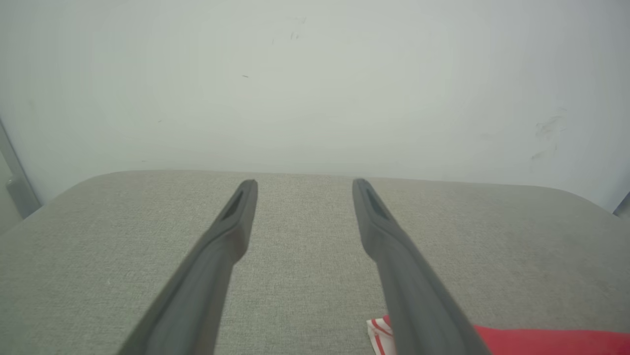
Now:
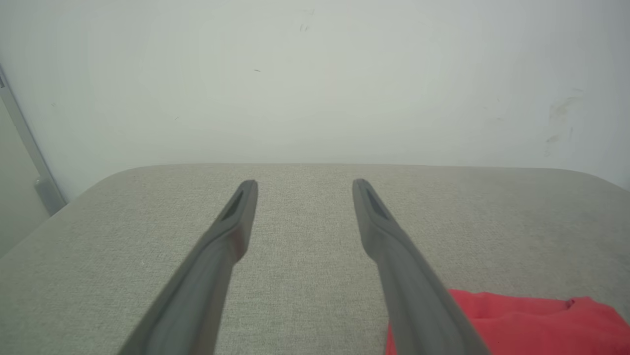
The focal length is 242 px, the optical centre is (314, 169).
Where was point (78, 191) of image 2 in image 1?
[53, 194]
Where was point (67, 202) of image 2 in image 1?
[41, 204]
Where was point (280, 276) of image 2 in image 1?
[255, 301]
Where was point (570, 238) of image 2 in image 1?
[552, 263]
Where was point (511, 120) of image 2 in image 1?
[497, 137]
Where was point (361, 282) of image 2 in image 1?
[339, 309]
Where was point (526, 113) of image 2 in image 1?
[512, 130]
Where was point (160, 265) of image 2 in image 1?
[127, 285]
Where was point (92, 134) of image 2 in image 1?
[70, 134]
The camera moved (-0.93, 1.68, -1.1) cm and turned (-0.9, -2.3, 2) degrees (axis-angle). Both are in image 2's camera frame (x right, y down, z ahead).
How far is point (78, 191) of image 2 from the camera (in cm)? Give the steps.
Match in image 1: (53, 194)
Lens distortion: too large to triangulate
Depth ≈ 68.6 cm
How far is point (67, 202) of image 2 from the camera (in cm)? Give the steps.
Match in image 1: (41, 204)
Lens distortion: too large to triangulate
Depth ≈ 70.0 cm
